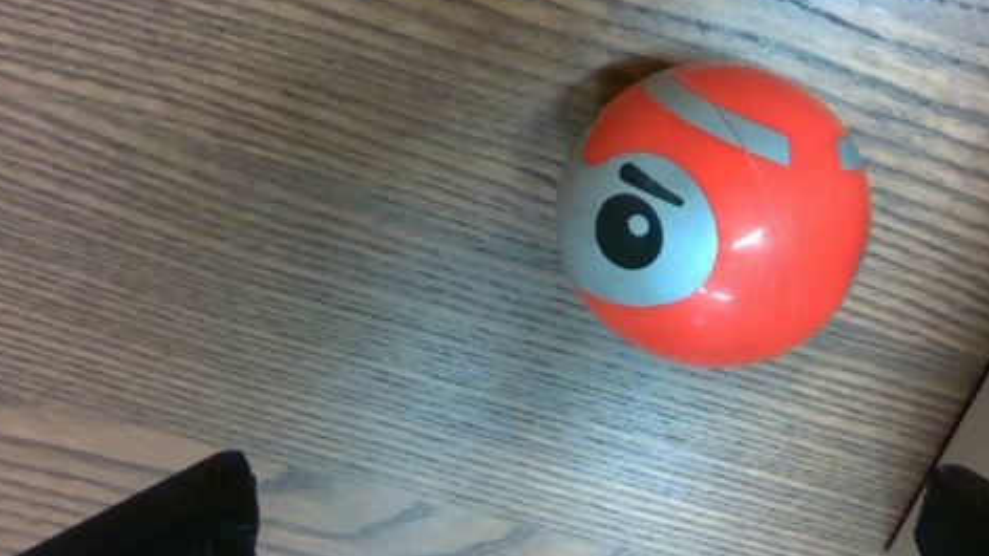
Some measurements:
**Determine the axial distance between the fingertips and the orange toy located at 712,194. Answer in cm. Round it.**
3 cm

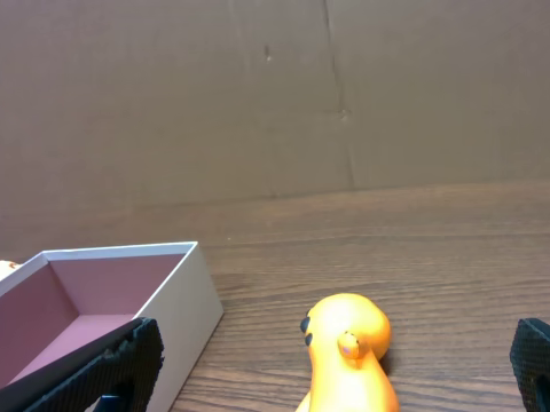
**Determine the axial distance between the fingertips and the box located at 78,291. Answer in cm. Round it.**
26 cm

